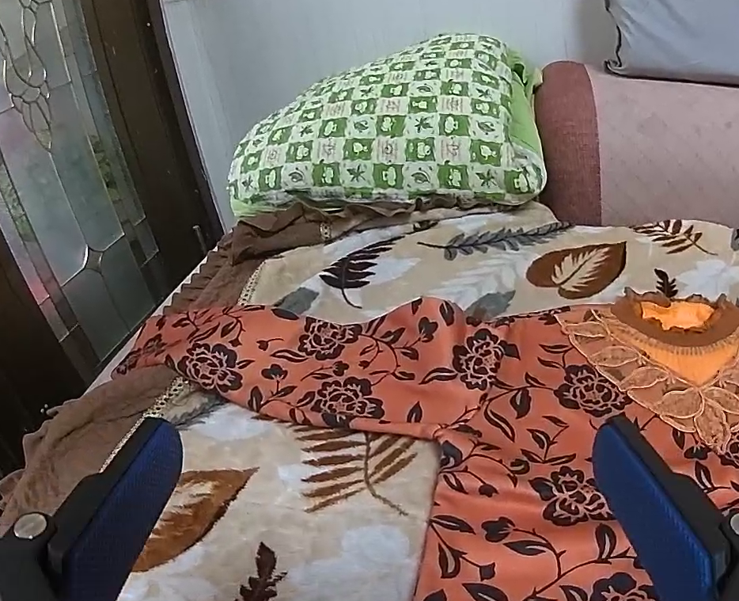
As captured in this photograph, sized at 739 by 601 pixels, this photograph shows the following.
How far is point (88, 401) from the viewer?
0.442m

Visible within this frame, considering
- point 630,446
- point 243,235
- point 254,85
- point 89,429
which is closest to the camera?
point 630,446

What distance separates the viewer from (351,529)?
33.5 cm

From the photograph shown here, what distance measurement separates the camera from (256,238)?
0.689 metres

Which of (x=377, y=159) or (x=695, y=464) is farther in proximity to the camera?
(x=377, y=159)

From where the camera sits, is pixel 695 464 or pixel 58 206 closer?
pixel 695 464

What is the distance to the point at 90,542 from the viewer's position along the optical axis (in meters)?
0.067

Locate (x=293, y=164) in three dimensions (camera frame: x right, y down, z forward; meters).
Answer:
(-0.120, -0.211, 0.731)

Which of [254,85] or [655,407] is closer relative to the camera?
[655,407]

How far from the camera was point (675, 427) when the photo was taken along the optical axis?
361 mm

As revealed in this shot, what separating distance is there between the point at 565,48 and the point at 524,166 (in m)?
0.404

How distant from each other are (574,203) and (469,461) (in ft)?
1.686

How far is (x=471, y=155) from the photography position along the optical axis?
0.650 m

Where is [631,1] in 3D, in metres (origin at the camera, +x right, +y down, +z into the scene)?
(0.452, -0.515, 0.632)

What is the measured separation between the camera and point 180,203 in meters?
1.147

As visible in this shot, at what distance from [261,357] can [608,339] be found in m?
0.370

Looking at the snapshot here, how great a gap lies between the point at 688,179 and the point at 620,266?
226 mm

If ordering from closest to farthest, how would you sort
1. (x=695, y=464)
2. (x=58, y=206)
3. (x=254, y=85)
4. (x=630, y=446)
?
(x=630, y=446) < (x=695, y=464) < (x=58, y=206) < (x=254, y=85)

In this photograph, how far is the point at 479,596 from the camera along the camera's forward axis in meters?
0.273

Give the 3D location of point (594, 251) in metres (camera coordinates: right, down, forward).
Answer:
(0.308, -0.065, 0.613)

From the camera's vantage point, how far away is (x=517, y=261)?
61.3cm

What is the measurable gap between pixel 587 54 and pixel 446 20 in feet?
0.987

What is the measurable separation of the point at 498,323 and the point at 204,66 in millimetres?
1043
